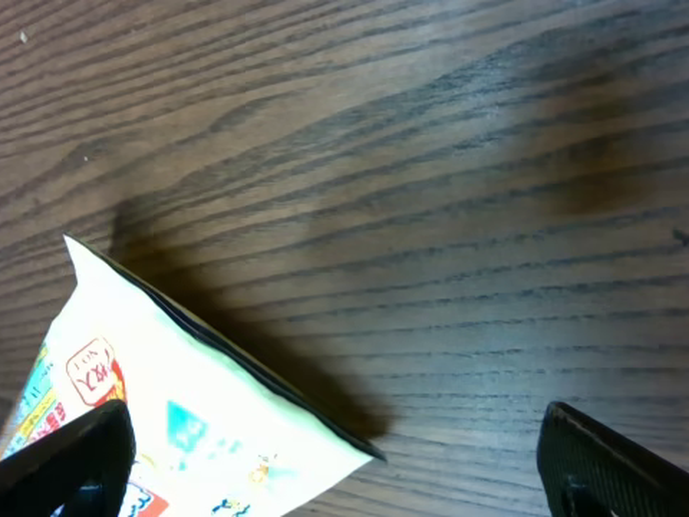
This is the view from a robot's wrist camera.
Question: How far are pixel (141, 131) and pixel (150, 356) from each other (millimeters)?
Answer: 81 millimeters

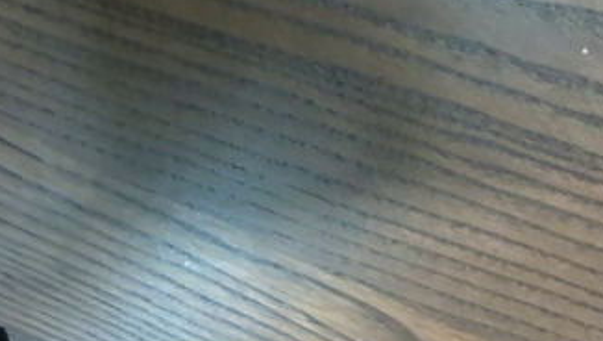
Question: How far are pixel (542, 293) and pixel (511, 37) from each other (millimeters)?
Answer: 90 millimeters

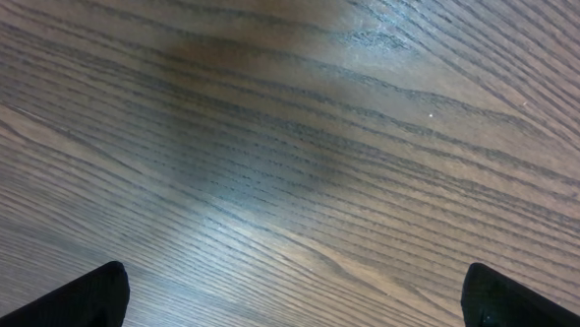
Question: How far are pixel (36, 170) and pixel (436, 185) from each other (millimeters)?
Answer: 226 millimeters

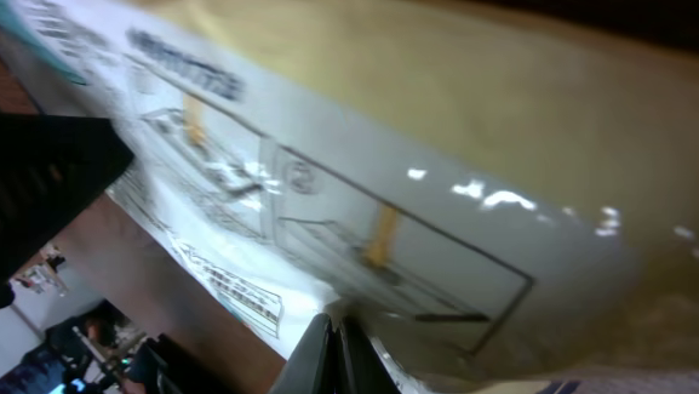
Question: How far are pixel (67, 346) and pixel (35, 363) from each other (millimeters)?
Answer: 170 millimeters

